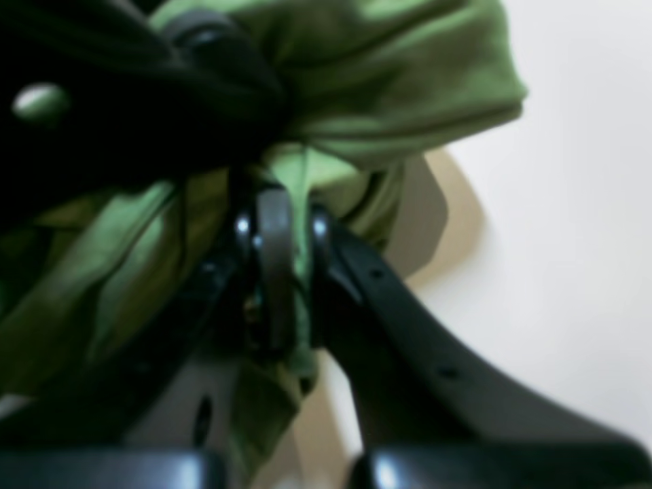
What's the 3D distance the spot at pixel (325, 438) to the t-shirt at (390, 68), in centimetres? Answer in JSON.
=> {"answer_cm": 13.6}
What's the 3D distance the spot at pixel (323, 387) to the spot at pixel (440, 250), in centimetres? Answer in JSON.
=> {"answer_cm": 8.3}
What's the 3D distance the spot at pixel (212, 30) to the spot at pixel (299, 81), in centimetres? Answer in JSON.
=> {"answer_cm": 2.7}
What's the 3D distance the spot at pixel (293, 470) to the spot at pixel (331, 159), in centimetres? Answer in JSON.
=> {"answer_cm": 12.0}
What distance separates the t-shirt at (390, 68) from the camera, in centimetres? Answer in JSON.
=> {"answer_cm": 10.3}
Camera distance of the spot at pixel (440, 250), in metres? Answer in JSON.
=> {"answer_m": 0.182}
